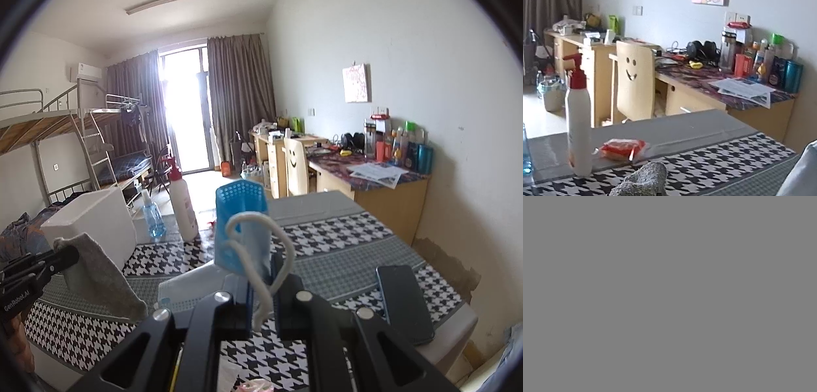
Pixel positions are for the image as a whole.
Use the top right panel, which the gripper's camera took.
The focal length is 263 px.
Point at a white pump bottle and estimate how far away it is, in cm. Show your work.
Pixel: (578, 127)
Edges: (577, 60), (581, 177)
Size in pixels = √((581 − 577)² + (177 − 60)²) = 117 px
Real size ≈ 18.6 cm
Depth = focal length × real size / size in pixels = 263 × 18.6 / 117 = 41.8 cm
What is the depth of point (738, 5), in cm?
128.6
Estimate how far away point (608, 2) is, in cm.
271.0
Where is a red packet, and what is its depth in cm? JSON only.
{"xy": [622, 150], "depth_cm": 47.2}
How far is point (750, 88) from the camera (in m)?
1.01
